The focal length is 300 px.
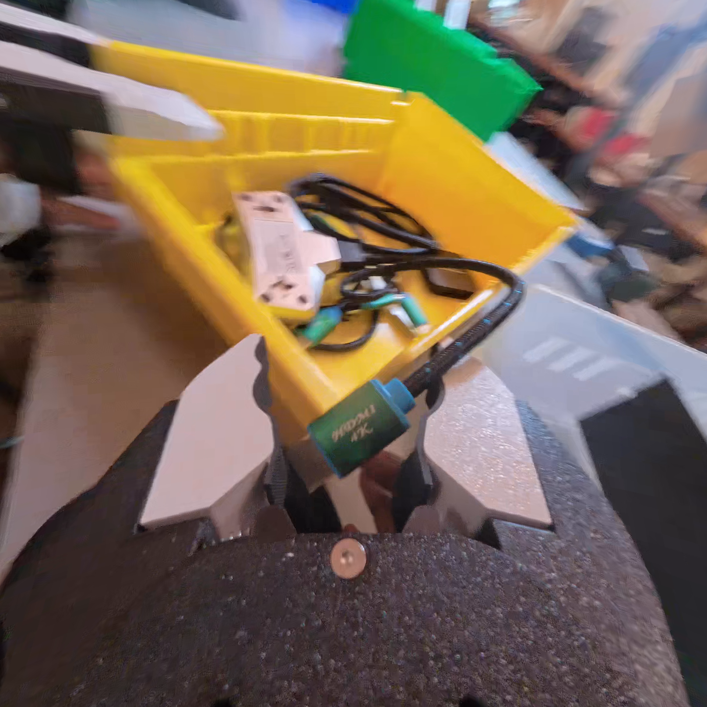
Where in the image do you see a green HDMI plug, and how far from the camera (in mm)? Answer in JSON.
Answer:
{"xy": [359, 428], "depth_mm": 97}

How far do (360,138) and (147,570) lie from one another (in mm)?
351

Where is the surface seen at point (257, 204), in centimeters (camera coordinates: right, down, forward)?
(-6.6, -10.2, 20.3)

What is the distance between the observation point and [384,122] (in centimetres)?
30.0

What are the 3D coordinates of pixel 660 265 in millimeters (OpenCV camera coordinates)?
(1666, -477, 1612)

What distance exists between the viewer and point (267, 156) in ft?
0.76

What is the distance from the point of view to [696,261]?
1242 millimetres

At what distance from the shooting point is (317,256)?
0.649 feet

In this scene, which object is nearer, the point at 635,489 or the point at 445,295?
the point at 635,489

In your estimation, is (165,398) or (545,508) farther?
(165,398)

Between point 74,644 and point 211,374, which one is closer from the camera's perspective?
point 74,644

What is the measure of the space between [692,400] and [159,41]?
1.977ft

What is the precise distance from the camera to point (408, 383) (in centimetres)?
10.0

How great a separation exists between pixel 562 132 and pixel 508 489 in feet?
7.08

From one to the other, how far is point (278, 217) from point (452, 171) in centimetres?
21.3

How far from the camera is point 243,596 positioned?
4.5 cm

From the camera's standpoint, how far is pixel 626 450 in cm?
22.1

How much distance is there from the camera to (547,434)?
0.08m

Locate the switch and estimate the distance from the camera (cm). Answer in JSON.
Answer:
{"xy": [279, 248], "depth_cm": 19.0}

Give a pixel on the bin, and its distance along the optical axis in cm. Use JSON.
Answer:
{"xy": [440, 172], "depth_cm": 31.9}

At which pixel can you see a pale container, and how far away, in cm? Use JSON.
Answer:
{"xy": [593, 344], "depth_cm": 20.7}
